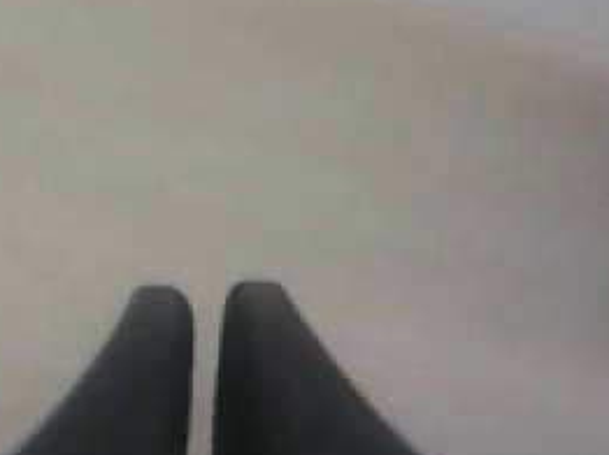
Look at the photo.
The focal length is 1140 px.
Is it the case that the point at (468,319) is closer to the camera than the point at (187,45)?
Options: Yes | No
Yes
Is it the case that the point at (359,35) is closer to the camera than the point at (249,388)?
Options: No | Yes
No
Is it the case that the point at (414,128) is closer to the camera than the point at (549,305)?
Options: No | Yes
No
